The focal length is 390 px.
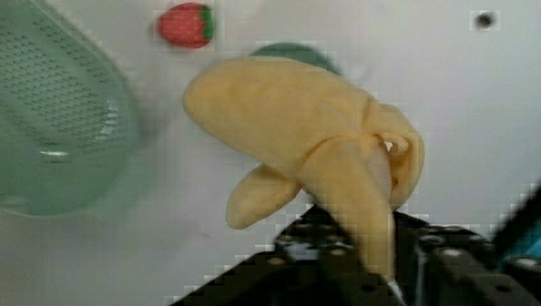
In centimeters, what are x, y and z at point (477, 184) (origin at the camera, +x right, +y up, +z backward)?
(21.4, -3.8, -42.1)

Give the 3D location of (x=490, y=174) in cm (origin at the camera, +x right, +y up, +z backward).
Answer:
(22.7, -2.7, -42.0)

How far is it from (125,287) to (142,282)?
0.019 m

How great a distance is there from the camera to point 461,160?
41.8cm

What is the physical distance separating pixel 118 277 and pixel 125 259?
0.95 inches

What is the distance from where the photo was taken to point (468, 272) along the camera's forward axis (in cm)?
10.4

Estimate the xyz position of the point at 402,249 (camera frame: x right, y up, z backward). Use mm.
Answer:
(46, -37, -144)

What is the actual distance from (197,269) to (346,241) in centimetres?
33.7

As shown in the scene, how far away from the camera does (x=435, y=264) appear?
12.1cm

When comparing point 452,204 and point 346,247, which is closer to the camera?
point 346,247

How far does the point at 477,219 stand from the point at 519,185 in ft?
0.189

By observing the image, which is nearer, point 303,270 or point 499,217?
point 303,270

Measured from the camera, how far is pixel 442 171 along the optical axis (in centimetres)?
42.0

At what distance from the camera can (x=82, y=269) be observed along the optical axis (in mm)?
426

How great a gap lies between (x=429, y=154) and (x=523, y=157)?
101mm

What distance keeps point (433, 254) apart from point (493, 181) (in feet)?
1.147

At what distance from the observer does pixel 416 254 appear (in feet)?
0.436

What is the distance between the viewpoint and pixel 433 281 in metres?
0.124

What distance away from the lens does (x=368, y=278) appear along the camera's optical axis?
9.1 centimetres

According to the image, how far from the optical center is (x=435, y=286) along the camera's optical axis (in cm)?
12.3

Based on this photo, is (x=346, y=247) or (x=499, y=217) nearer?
(x=346, y=247)
